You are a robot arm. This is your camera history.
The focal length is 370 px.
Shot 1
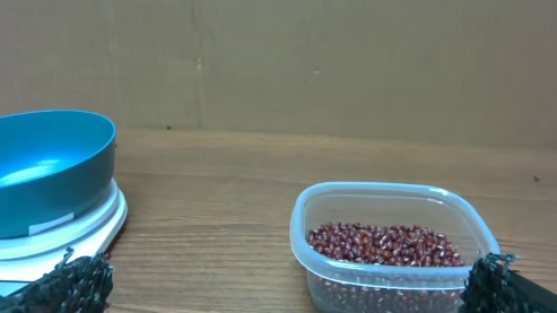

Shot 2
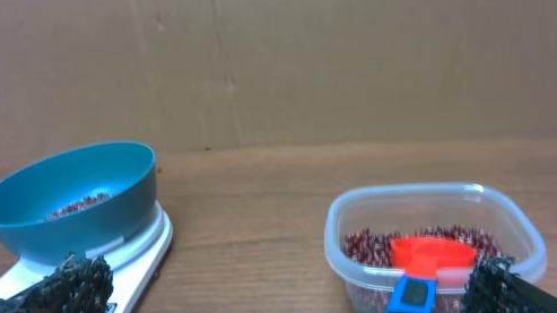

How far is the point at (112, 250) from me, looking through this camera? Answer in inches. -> ~14.5 inches.
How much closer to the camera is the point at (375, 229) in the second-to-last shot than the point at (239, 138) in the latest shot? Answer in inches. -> 12.4 inches.
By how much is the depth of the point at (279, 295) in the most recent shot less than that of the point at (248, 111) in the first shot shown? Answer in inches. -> 10.8 inches.
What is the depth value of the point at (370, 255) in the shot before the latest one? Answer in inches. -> ~11.9 inches.
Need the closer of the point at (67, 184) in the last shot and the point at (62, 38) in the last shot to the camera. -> The point at (67, 184) in the last shot.
